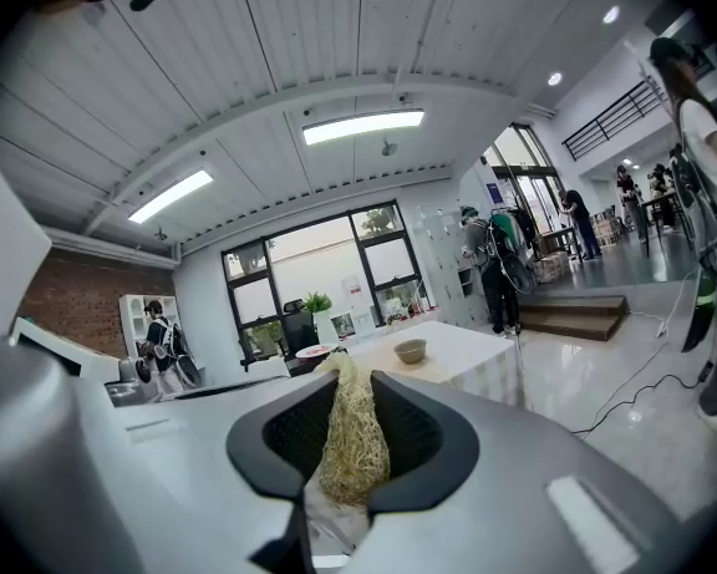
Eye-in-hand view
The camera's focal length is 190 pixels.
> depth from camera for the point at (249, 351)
It's 3.15 m away.
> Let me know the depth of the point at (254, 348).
I'd estimate 3.21 m.
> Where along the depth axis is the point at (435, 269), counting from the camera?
Its depth is about 2.70 m.
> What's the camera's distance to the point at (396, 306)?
Roughly 3.12 m.
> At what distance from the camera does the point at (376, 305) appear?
The camera is 3.25 m from the point at (376, 305).
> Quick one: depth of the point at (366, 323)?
It's about 2.64 m away.
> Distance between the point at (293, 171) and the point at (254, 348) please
Somewhere around 3.09 m.
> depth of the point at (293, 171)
Looks like 2.25 m.
